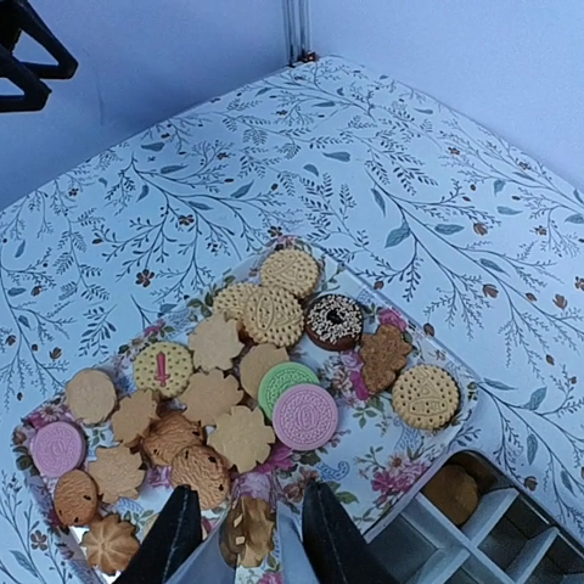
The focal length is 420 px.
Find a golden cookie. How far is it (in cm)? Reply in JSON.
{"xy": [274, 313], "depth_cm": 30.1}
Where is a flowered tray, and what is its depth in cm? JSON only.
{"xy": [376, 456], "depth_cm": 25.1}
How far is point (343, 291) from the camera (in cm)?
32.7
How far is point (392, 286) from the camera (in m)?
0.33
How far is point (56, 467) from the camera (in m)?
0.26
